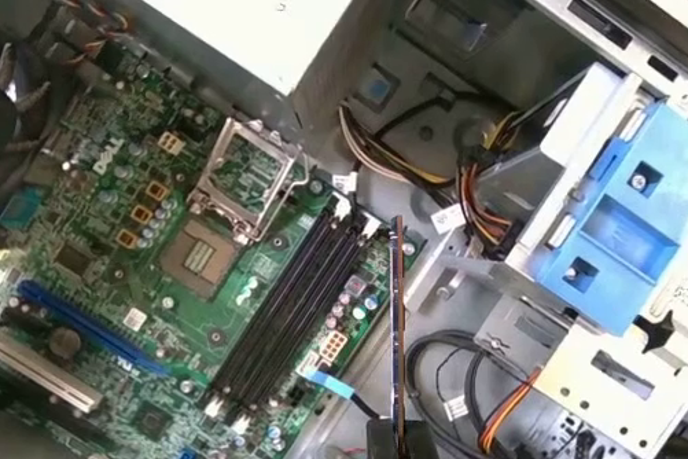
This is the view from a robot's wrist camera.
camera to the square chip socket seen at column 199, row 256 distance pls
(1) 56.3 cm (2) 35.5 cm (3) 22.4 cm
(2)
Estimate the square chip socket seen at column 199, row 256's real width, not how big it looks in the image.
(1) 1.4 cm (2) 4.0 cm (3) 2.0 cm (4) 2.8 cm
(2)
